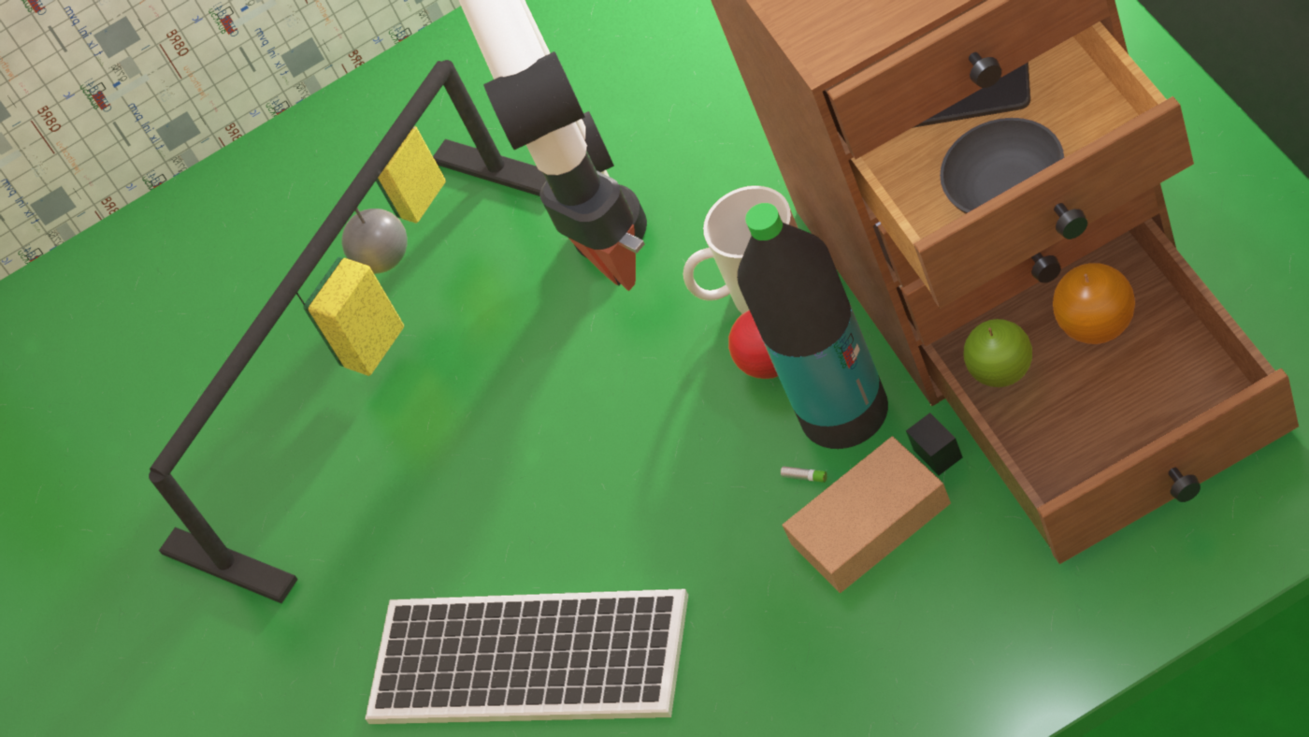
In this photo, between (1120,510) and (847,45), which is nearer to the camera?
(847,45)

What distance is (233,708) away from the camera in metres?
2.886

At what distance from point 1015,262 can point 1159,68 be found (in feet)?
1.790

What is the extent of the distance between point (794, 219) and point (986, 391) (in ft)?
0.853

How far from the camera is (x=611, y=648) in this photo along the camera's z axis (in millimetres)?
2782

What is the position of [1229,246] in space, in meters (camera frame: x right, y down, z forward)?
(0.552, -0.117, 2.860)

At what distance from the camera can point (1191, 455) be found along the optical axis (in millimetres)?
2668

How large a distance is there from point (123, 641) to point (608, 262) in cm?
69.2

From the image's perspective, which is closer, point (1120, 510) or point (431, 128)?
point (1120, 510)

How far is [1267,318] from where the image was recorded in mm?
2800

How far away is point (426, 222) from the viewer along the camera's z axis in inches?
125.17

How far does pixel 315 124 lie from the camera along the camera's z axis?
3.312 metres

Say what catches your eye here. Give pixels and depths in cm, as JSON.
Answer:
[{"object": "block", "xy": [934, 444], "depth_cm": 278.4}, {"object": "keyboard", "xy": [529, 657], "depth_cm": 279.9}]

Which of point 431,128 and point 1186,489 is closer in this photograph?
point 1186,489

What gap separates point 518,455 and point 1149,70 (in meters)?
0.747

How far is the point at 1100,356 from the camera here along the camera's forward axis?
2.816 m

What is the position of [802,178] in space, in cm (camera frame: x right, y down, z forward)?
(14.2, -18.2, 284.9)

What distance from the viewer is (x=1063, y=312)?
9.155ft
